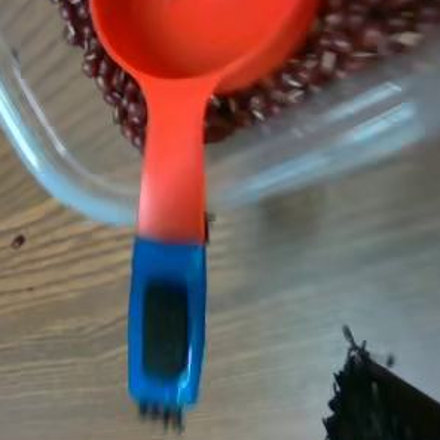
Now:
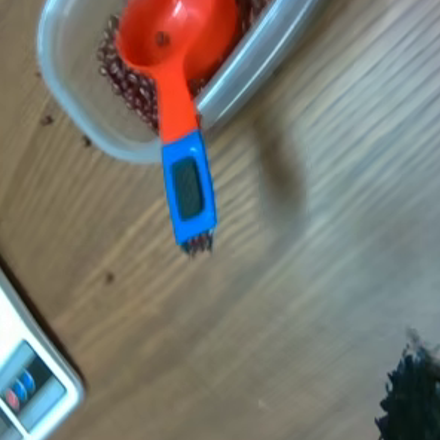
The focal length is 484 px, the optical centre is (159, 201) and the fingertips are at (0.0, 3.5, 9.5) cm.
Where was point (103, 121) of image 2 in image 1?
[40, 112]
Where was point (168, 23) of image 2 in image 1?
out of view
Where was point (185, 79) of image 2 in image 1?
[202, 125]
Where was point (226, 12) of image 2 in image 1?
[302, 18]
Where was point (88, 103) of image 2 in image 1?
[18, 75]
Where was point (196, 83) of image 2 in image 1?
[220, 106]
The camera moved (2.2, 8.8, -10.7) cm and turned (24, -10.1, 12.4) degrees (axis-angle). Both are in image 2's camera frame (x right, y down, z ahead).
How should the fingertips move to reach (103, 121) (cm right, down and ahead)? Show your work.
Match in image 1: (40, 112)
Lens distortion: small
Without the rotation = (40, 112) rotated by (-24, 10.1, -12.4) degrees = (133, 335)
Disparity in y = 335 - 121 = 214 px
Pixels from centre = 335 - 201 = 134 px
Depth = (focal length × move down - pixels from centre × move ahead) / disparity = (484 × 8.8 - 134 × (-10.7)) / 214 = (4259.2 - (-1433.8)) / 214 = 5693 / 214 = 26.6 cm
Right of the camera = (x - centre x) × depth / focal length = (103 - 159) × 26.6 / 484 = -3.1 cm
Down from the camera = (y - centre y) × depth / focal length = (121 - 201) × 26.6 / 484 = -4.4 cm
Offset = (right, down, depth) - fingertips = (-3.1, -4.4, 26.6) - (0.0, 3.5, 9.5) = (-3.1, -7.9, 17.1) cm
If I closed now, would that point be between the fingertips? no
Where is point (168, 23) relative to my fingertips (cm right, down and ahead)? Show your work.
Match in image 1: out of view, so can't triangulate
Depth ≈ 27.9 cm
Right of the camera = (x - centre x) × depth / focal length = (168 - 159) × 27.9 / 484 = 0.5 cm
Down from the camera = (y - centre y) × depth / focal length = (23 - 201) × 27.9 / 484 = -10.3 cm
Offset = (right, down, depth) - fingertips = (0.5, -10.3, 27.9) - (0.0, 3.5, 9.5) = (0.5, -13.8, 18.4) cm
If I closed now, would that point be between the fingertips? no
